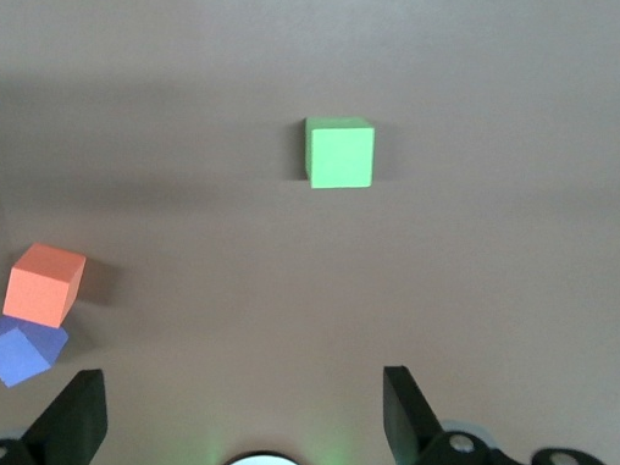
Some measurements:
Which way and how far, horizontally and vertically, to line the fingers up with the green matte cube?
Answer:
right: 0.076 m / up: 0.083 m
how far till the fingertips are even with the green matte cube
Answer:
0.312 m
